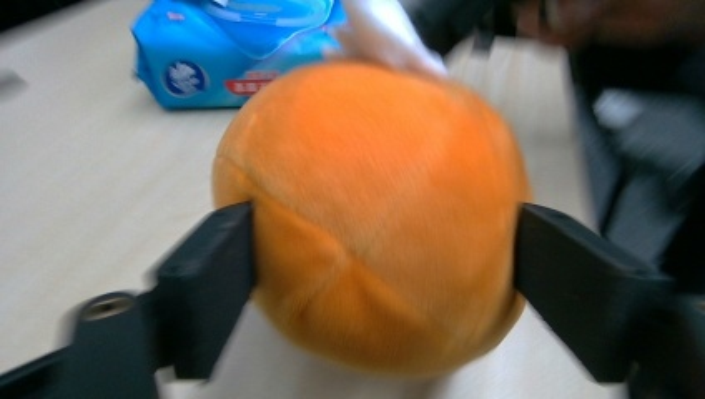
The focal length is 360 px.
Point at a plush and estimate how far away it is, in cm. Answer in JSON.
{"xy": [368, 155], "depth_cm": 7.9}
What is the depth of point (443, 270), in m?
0.077
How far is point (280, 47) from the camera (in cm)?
27.1
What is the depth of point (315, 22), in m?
0.291
